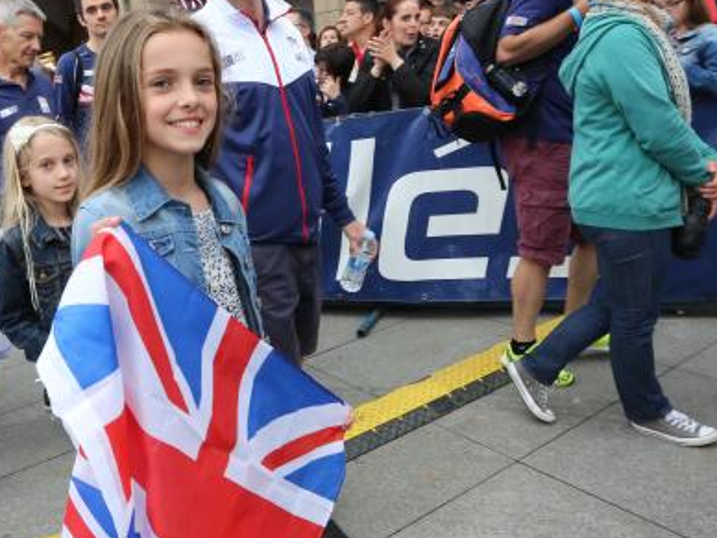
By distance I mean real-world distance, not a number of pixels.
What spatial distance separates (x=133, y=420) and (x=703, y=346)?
350 cm

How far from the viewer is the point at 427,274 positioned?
4678 mm

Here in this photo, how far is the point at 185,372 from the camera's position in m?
1.31

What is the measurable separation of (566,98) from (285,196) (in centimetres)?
166

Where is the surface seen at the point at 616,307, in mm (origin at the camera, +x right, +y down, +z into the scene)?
(995, 166, 2891)

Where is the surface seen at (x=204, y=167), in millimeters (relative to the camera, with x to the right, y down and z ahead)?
(-410, -263, 1778)

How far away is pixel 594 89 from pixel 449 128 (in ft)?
3.05

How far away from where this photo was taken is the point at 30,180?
2.73m

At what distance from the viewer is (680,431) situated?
2979 millimetres

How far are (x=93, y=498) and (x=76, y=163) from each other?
191cm

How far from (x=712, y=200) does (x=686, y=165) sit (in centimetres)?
27

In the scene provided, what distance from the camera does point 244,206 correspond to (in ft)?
7.53

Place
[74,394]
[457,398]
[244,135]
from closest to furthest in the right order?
[74,394] → [244,135] → [457,398]

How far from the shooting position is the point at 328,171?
2.62m

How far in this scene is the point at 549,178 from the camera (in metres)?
3.46

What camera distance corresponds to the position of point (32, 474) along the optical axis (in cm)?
303

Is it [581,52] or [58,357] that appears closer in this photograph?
[58,357]

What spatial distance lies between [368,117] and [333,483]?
3536 mm

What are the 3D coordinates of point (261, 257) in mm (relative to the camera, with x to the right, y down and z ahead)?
(-340, -35, 2324)

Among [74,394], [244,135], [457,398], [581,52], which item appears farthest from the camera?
[457,398]

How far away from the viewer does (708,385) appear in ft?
11.5

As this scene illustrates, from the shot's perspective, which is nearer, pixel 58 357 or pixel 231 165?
pixel 58 357

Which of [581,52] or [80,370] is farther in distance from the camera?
[581,52]
